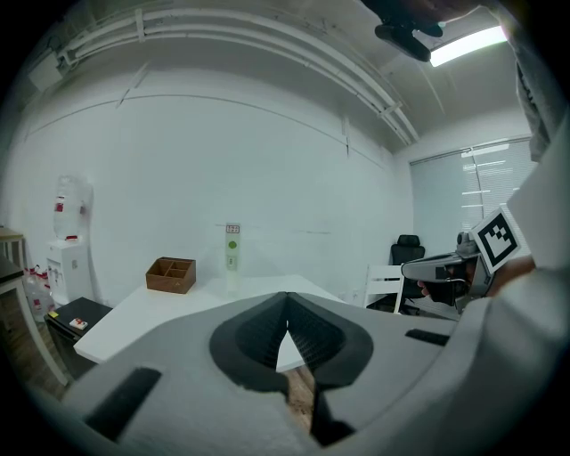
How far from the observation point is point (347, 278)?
4.604 feet

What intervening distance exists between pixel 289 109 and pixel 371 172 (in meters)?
1.33

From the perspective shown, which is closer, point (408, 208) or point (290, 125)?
point (290, 125)

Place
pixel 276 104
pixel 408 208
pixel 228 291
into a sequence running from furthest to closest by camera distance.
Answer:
pixel 408 208, pixel 276 104, pixel 228 291

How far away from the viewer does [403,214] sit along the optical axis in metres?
1.97

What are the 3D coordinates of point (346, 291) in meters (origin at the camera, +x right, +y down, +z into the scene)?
(0.702, 0.750, 1.401)

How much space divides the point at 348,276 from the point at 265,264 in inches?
39.22

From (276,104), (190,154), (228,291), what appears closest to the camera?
(228,291)

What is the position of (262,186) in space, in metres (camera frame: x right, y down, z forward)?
(-0.181, -0.317, 1.012)

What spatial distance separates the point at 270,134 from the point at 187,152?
69.0 cm

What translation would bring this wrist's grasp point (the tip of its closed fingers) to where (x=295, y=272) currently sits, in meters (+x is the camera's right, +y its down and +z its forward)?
(0.075, 0.334, 1.015)

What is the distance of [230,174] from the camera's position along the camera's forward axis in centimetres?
91.3

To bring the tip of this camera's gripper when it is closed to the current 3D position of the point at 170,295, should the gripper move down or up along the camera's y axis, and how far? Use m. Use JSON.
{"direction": "down", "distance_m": 0.233}

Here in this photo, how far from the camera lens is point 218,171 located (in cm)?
87.9

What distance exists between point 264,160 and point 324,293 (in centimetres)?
102.5

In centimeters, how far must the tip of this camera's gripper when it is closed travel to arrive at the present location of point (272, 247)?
94.6

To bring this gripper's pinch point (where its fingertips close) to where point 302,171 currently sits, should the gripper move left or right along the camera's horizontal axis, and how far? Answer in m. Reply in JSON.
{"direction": "right", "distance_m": 0.143}

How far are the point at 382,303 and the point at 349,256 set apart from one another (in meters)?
1.29

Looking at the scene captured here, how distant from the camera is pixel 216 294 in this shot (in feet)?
1.74

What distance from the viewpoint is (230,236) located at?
0.49m

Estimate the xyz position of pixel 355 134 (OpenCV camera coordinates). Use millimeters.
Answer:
(964, -1271, 1511)

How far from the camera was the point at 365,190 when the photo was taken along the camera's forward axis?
153.0cm

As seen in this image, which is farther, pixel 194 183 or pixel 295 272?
pixel 295 272

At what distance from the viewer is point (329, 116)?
1.33 metres

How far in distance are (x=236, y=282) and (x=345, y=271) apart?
1.26 meters

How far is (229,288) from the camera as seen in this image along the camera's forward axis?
488 mm
